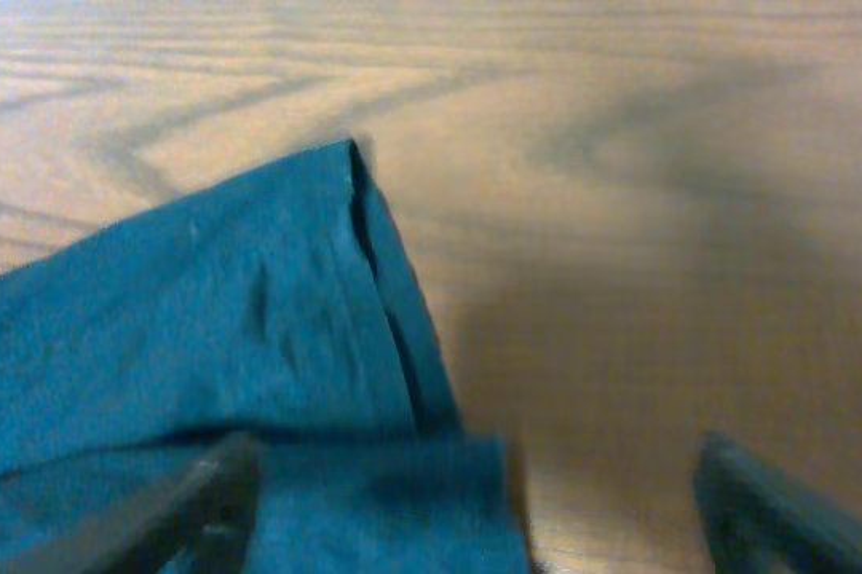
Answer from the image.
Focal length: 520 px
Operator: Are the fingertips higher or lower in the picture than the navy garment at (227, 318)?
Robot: Lower
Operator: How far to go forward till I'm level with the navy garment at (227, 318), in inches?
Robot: ~3.8 inches
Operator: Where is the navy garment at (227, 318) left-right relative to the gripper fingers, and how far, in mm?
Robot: Left 92 millimeters
